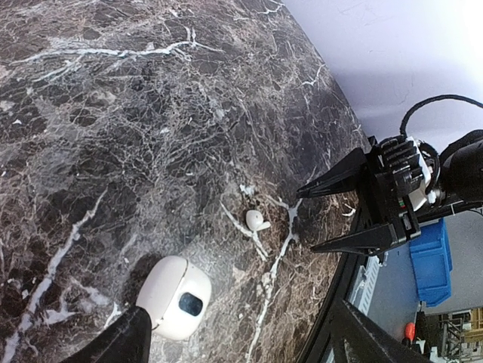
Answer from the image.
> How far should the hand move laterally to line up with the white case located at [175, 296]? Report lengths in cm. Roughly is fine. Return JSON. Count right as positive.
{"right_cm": -4}
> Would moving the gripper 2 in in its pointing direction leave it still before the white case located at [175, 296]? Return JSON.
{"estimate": false}
